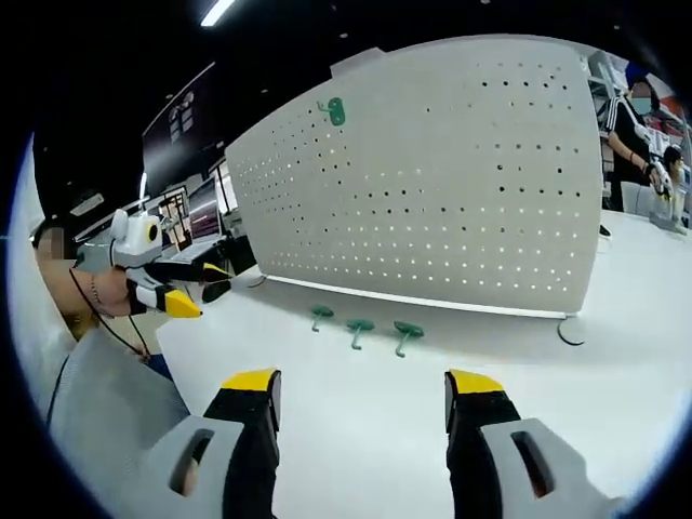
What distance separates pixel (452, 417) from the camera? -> Looks like 2.6 inches.
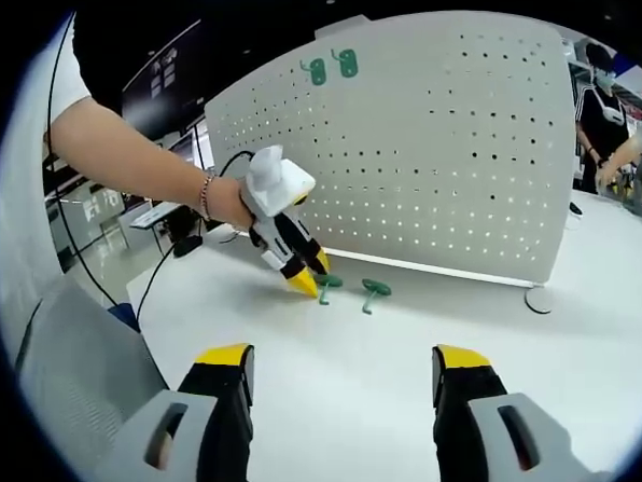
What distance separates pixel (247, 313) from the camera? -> Looks like 12.3 inches.
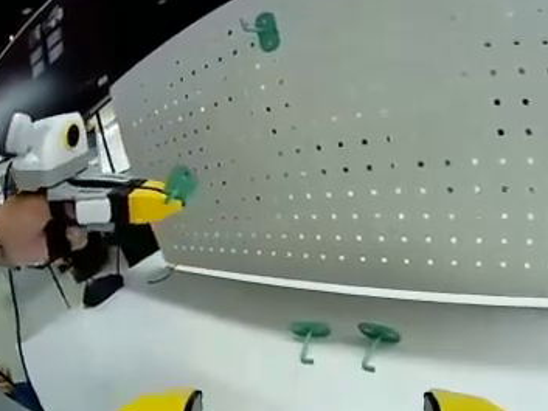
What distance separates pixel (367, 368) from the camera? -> Looks like 10.2 inches.
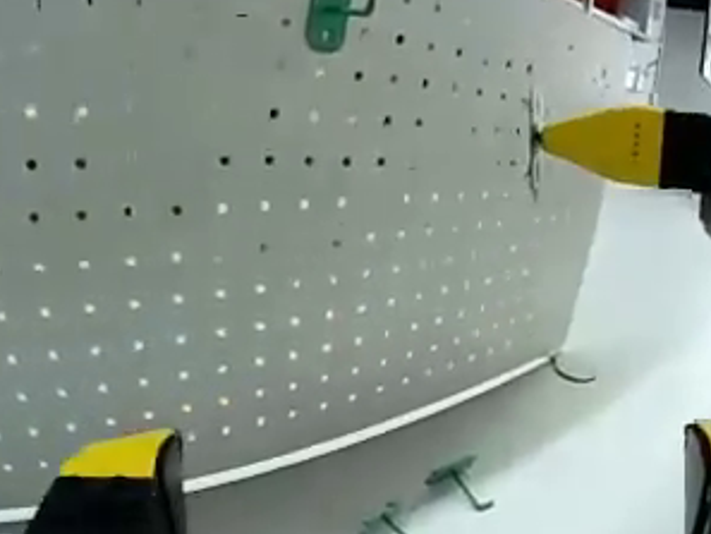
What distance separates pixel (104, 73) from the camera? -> Looks like 8.1 inches.
